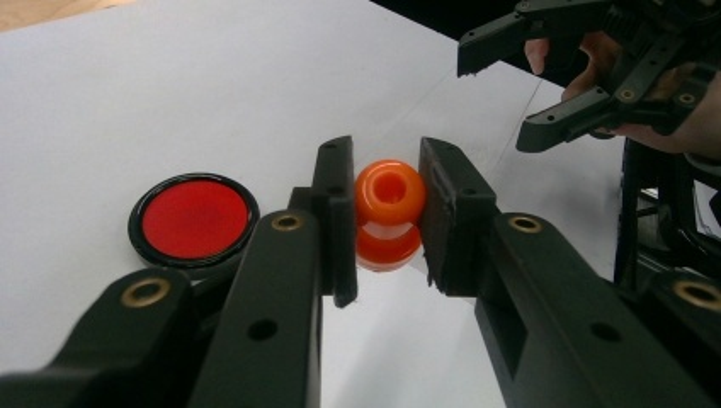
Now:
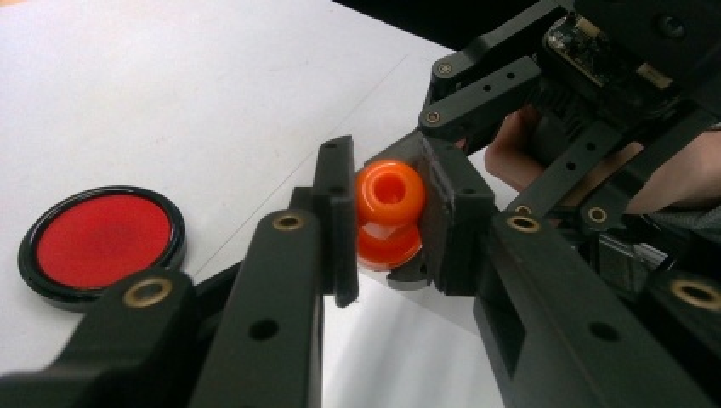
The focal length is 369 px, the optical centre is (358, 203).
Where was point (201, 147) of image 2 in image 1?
[270, 142]
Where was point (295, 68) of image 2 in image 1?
[352, 73]
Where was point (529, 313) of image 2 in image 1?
on the gripper
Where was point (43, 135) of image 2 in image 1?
[139, 124]
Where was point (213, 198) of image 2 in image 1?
[281, 188]
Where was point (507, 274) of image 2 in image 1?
on the gripper
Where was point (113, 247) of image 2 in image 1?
[202, 225]
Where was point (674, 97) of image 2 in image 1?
moved
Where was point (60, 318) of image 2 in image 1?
hidden
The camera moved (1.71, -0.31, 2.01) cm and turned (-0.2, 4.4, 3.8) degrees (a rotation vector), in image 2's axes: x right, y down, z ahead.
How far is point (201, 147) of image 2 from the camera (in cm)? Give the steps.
In image 1: (270, 142)
Lens distortion: small
Corrected for the turn = (270, 142) rotated by (0.2, -4.4, -3.8) degrees = (235, 146)
Shift in x = 235 - 201 = 34 px
Pixels from centre = 235 - 358 = -123 px
Depth = (focal length * move right - pixels from centre * move ahead) / shift = (369 * 1.71 - (-123) * 2.01) / 34 = (630.99 - (-247.23)) / 34 = 878.22 / 34 = 25.8 cm
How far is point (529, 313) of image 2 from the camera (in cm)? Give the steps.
In image 1: it moves with the camera, so can't triangulate
Estimated depth ~ 5.9 cm
